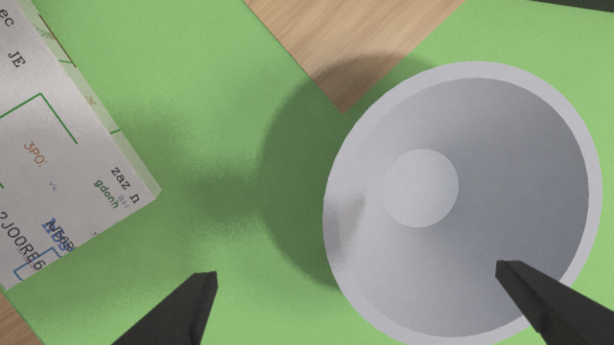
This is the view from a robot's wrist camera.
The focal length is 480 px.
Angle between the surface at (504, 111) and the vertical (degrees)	33°
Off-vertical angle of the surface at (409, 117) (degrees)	34°
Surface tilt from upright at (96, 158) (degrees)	90°
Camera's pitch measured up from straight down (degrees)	13°
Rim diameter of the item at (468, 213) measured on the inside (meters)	0.08 m
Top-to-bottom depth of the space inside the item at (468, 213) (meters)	0.04 m
